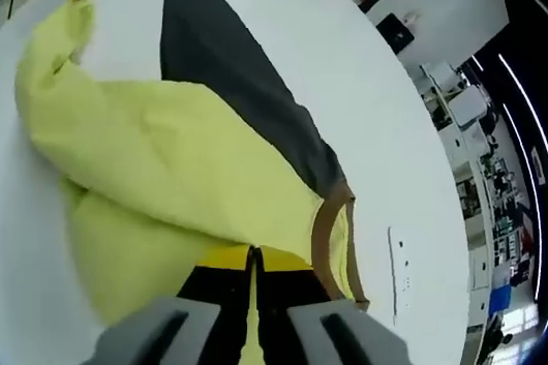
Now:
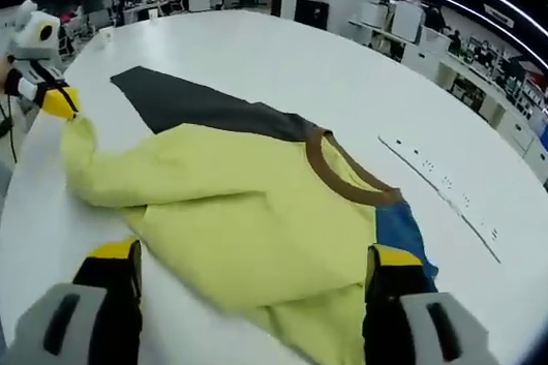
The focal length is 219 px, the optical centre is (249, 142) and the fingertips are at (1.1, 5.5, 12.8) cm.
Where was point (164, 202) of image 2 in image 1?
[115, 200]
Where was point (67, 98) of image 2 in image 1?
out of view
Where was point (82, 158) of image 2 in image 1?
[39, 67]
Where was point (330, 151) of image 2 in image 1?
[341, 226]
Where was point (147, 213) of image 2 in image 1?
[84, 206]
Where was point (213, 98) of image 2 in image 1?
[257, 65]
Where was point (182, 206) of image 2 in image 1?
[134, 221]
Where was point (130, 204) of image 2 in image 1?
[73, 177]
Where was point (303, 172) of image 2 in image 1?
[301, 238]
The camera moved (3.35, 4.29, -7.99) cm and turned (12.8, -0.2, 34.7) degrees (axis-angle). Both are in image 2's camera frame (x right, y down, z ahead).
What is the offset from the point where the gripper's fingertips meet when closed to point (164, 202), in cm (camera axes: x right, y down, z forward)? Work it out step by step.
Match in image 1: (115, 200)
Lens distortion: too large to triangulate
Estimated depth ≈ 17.7 cm
Right of the camera ≈ -7.4 cm
Down from the camera ≈ 5.2 cm
From the fingertips = (right, down, depth) - fingertips = (-7.4, 5.2, 17.7) - (1.1, 5.5, 12.8) = (-8.5, -0.3, 4.9) cm
Is that point where the fingertips would close? no
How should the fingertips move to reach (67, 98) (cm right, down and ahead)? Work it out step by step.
Match in image 1: out of view, so can't triangulate
Estimated depth ≈ 19.5 cm
Right of the camera ≈ -22.3 cm
Down from the camera ≈ -5.4 cm
From the fingertips = (right, down, depth) - fingertips = (-22.3, -5.4, 19.5) - (1.1, 5.5, 12.8) = (-23.4, -10.9, 6.7) cm
Is that point where the fingertips would close? no
